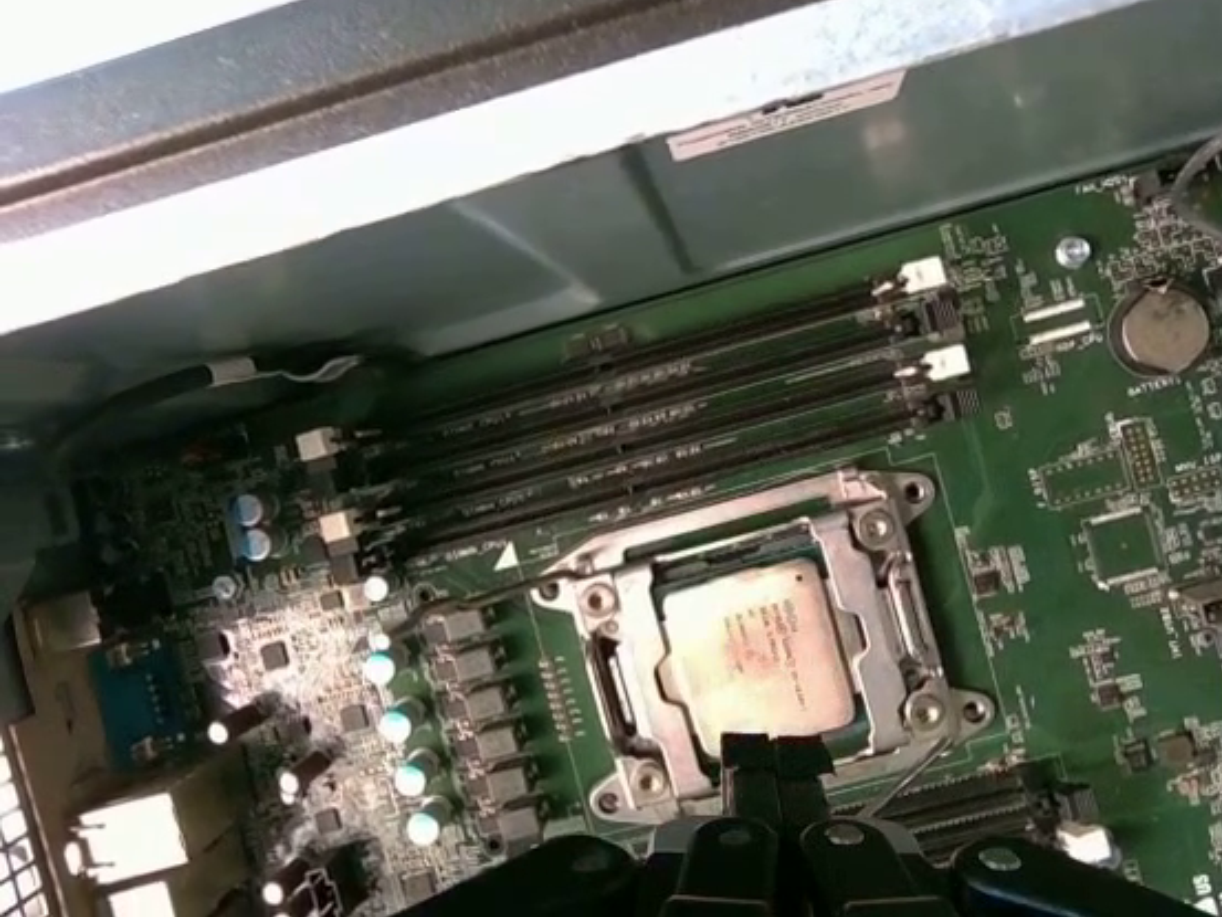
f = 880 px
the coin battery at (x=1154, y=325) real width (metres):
0.023
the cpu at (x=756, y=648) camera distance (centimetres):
20.9
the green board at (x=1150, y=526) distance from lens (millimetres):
211
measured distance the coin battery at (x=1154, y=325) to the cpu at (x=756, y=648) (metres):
0.121
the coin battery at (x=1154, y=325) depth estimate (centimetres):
20.5
